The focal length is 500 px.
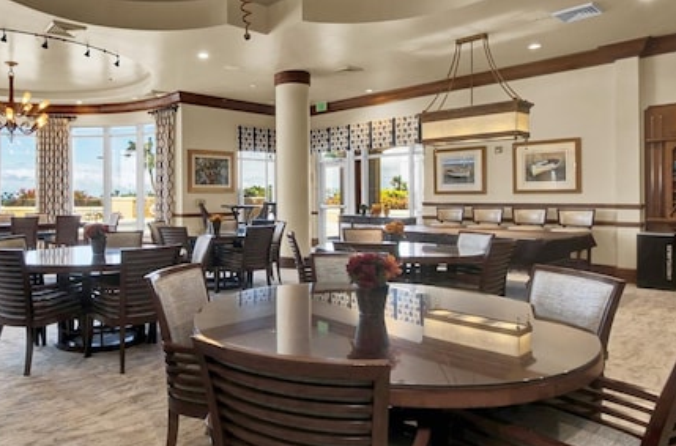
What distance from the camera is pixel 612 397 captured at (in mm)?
1847

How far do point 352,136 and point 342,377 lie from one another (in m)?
9.64

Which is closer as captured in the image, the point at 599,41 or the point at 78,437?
the point at 78,437

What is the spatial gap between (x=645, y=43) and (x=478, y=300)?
6.14m

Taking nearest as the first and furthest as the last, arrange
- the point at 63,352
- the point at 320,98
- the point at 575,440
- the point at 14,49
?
1. the point at 575,440
2. the point at 63,352
3. the point at 14,49
4. the point at 320,98

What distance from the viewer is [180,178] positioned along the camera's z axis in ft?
31.8

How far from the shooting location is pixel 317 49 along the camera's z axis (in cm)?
648

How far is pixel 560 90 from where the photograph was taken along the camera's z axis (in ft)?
25.6

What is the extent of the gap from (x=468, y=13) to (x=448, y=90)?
2918mm

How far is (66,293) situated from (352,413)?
3386 mm

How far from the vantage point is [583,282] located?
7.82ft

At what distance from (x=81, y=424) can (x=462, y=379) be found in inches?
91.6

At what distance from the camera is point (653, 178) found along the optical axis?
7195mm

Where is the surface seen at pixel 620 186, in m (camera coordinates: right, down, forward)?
(3.83, -0.53, 7.31)

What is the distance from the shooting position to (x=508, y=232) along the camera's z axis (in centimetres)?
645

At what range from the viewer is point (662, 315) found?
18.0 ft

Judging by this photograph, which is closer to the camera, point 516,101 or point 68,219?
point 516,101

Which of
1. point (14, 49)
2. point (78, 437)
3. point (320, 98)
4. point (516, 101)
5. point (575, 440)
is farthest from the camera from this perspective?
point (320, 98)

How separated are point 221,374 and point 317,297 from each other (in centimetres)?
129

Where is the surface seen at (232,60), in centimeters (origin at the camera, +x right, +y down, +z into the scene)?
(-154, -236, 698)

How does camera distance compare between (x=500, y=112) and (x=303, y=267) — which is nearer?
(x=303, y=267)

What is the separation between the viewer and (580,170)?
7.70m

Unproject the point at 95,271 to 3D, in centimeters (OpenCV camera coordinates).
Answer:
(-176, 35, 349)
